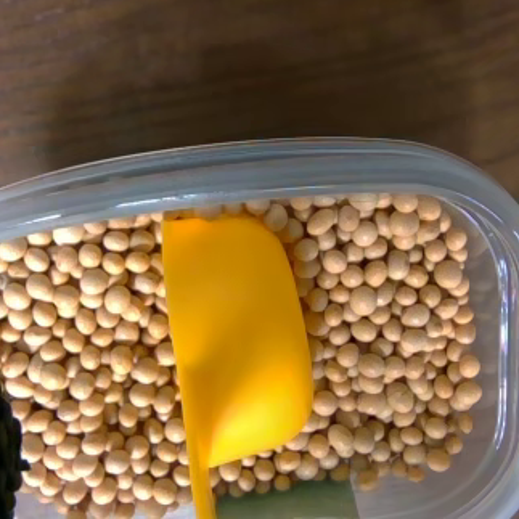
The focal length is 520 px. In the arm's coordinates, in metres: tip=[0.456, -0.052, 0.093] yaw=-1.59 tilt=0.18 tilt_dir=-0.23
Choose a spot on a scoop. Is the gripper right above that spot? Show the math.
Scoop: at (233, 301)
Spot straight below the gripper: (253, 330)
Offset right in the image ≈ -0.005 m
Offset up in the image ≈ 0.008 m
Image right, in the arm's axes = (cos(yaw), sin(yaw)) = (cos(-1.59), sin(-1.59)) = (-0.019, -1.000)
Image up, in the arm's axes = (-sin(yaw), cos(yaw)) = (1.000, -0.019)
Move = offset right × image right + offset up × image up = -0.005 × (-0.019, -1.000) + 0.008 × (1.000, -0.019) = (0.008, 0.005) m
Goal = tip + move = (0.456, -0.052) + (0.008, 0.005) = (0.464, -0.047) m
Distance to move = √(0.008² + 0.005²) = 0.009 m
Lined up (within 0.02 m)? 0.009 < 0.02, so yes
